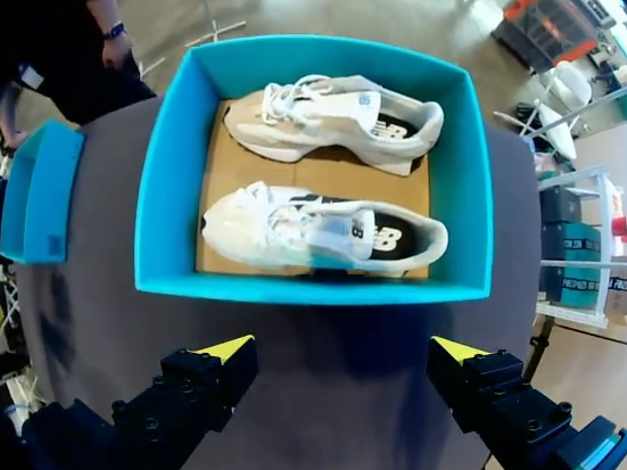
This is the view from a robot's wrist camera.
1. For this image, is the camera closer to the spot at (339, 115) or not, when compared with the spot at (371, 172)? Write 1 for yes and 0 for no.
1
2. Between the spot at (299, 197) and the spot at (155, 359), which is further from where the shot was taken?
spot at (155, 359)
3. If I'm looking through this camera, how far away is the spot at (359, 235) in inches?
9.1
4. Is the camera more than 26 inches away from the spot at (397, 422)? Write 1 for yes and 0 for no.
0
